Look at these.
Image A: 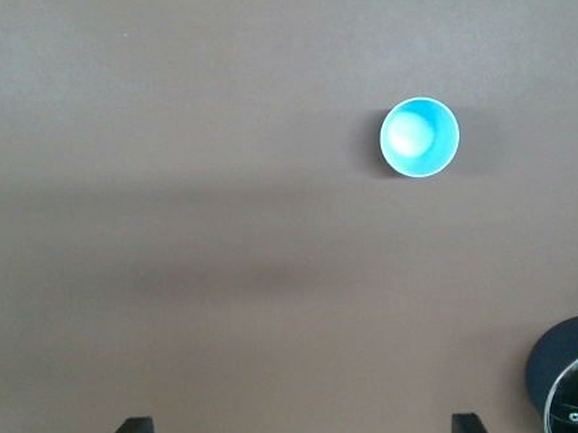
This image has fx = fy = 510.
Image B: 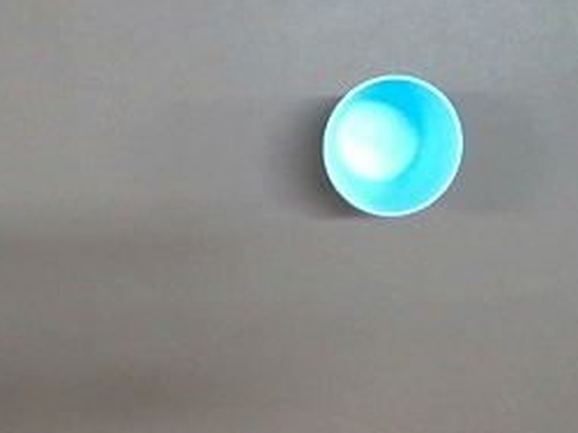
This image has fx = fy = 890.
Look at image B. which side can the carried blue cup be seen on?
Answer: right
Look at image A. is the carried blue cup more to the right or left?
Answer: right
